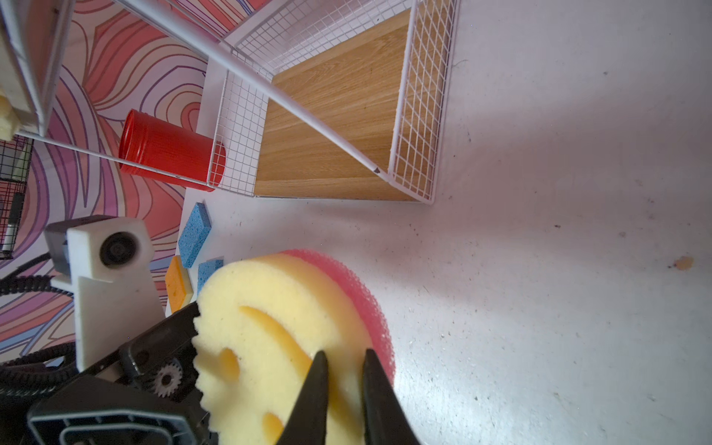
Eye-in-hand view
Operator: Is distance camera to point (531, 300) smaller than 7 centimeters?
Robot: No.
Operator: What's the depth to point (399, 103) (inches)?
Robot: 6.7 inches.
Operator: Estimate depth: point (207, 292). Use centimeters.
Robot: 12.1 centimeters.
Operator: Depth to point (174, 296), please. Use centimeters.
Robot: 55.5 centimeters.
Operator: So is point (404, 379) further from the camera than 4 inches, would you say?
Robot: Yes.
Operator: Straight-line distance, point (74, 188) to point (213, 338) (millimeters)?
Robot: 686 millimeters.
